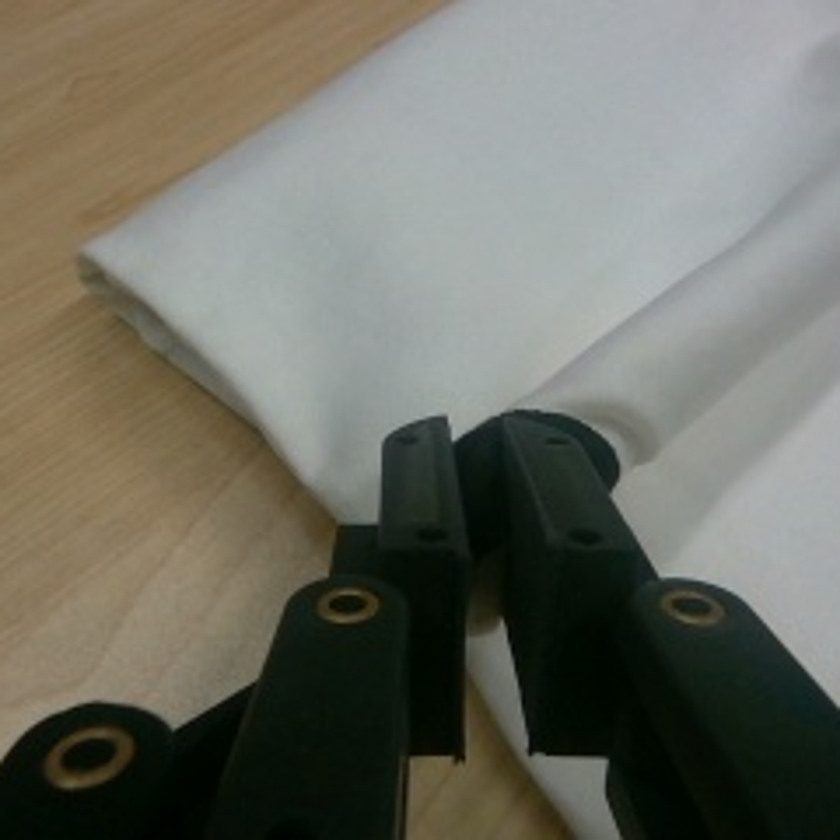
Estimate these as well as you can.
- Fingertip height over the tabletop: 38 mm.
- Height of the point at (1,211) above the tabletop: 0 mm.
